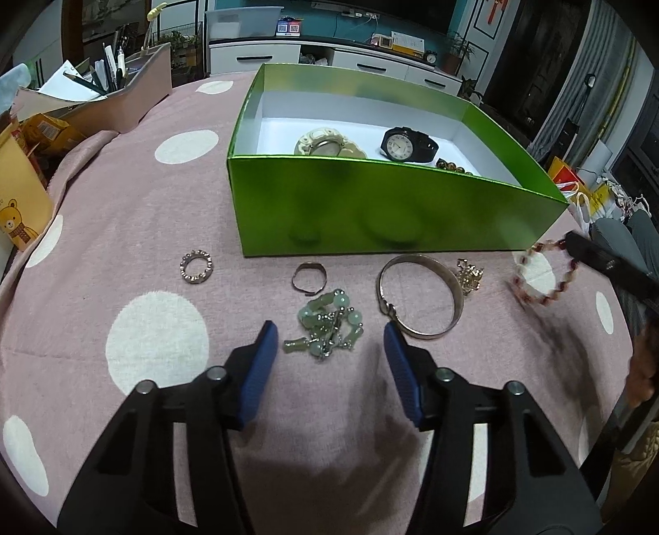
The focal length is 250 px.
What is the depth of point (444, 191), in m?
0.126
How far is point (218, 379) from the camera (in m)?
0.071
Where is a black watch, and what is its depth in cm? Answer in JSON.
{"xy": [403, 143], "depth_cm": 22.7}
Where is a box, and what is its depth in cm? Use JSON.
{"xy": [293, 205], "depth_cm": 12.3}
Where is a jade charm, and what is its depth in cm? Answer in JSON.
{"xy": [323, 324], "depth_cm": 12.5}
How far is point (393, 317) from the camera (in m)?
0.143
